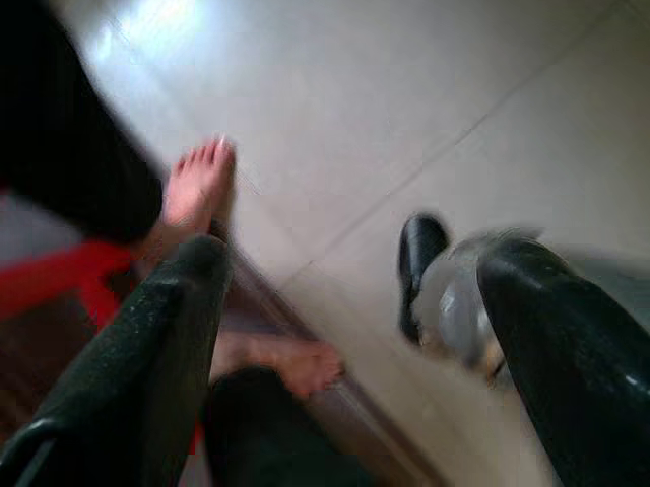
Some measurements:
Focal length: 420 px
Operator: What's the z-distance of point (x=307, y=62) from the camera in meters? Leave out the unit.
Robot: 0.636
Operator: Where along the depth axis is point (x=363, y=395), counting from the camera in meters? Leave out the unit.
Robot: 0.656
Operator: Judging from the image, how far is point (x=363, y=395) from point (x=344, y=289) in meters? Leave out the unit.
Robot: 0.171
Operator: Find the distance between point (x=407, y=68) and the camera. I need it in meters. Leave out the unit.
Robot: 0.626
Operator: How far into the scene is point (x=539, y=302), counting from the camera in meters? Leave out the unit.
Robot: 0.076
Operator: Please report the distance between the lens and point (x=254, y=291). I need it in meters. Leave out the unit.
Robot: 0.664
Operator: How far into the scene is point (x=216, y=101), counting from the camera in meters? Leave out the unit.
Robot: 0.650
